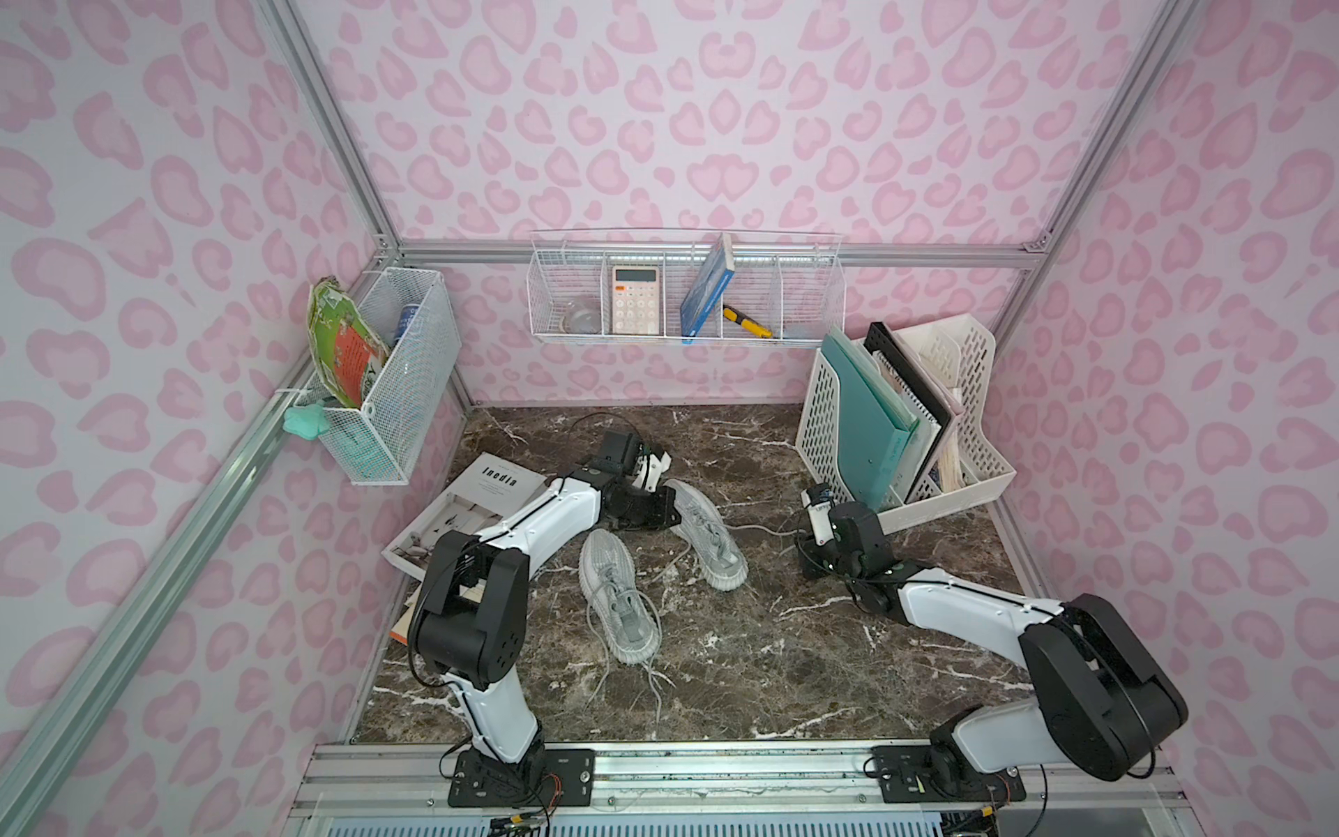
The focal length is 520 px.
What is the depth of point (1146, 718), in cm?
43.4
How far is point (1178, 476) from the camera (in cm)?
74.8
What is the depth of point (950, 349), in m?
0.963
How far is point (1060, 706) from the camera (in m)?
0.451
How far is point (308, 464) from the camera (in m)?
0.787
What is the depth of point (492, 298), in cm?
106.6
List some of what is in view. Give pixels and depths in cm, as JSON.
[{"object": "yellow black utility knife", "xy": [752, 325], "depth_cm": 99.3}, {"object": "teal folder", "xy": [878, 425], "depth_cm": 78.5}, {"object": "black clipboard folder", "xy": [880, 339], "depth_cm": 91.0}, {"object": "white plastic file organizer", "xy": [977, 465], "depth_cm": 107.8}, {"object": "white pink calculator", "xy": [635, 291], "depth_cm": 96.4}, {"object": "green red snack bag", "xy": [346, 351], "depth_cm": 76.6}]
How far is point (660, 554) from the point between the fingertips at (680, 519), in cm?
10.3
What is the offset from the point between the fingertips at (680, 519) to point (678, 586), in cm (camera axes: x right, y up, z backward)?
-0.3, -12.4, -1.7
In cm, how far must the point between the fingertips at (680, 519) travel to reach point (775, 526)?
20.9
